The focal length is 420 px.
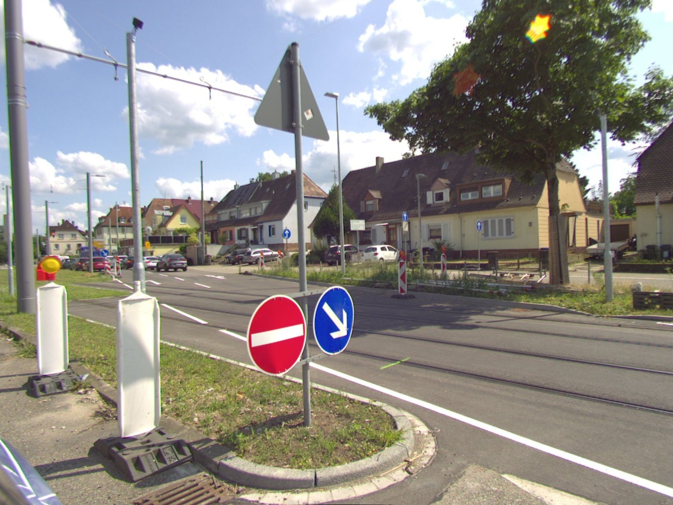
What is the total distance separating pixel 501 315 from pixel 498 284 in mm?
3755

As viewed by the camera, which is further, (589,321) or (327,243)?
(327,243)

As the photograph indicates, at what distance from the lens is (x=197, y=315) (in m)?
10.9

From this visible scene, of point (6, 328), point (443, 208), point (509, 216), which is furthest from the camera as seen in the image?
point (443, 208)

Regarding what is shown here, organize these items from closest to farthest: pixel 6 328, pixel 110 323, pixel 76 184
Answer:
1. pixel 6 328
2. pixel 110 323
3. pixel 76 184

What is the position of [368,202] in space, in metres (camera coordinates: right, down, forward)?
(3.03, -4.56, 39.05)

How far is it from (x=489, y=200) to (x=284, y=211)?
2565cm

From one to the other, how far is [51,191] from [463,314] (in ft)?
124

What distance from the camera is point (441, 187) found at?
33153mm

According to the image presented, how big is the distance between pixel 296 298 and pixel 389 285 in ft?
11.8

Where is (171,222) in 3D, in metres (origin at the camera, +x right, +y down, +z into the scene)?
(-28.99, -5.16, 74.53)

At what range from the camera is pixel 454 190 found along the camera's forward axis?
33138 millimetres

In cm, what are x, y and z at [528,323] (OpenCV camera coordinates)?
(361, 130, 782)

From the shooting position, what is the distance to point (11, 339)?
779cm

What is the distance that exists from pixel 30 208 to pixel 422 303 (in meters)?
11.1

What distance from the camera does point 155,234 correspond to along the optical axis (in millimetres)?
77425

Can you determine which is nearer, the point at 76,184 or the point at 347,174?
the point at 76,184

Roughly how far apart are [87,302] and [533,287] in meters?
15.3

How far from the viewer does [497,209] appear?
2873 cm

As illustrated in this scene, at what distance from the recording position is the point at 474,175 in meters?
32.5

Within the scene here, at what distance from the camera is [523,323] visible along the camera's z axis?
7963mm

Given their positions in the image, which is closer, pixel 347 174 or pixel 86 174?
pixel 86 174

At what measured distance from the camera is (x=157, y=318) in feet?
34.5
